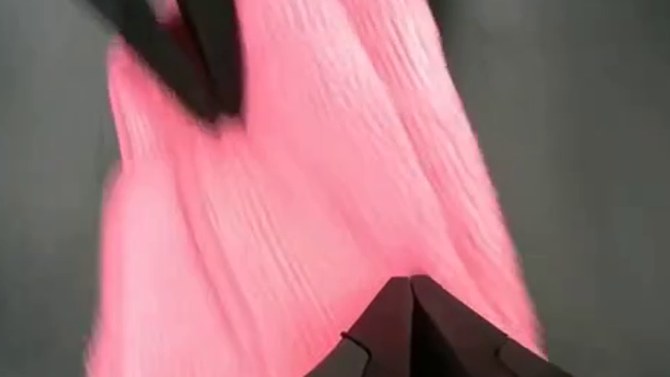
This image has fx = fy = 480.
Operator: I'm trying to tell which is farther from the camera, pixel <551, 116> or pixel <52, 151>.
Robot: Pixel <52, 151>, by depth.
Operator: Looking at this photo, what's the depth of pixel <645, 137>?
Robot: Depth: 11.2 cm.
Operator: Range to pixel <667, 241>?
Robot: 10.3 cm.
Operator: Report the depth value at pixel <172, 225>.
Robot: Roughly 12.6 cm.
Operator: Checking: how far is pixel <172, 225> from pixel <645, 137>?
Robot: The distance is about 12.1 cm.
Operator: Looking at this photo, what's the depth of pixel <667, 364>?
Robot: Estimated at 9.6 cm.
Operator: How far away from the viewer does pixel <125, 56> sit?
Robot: 14.7 cm.
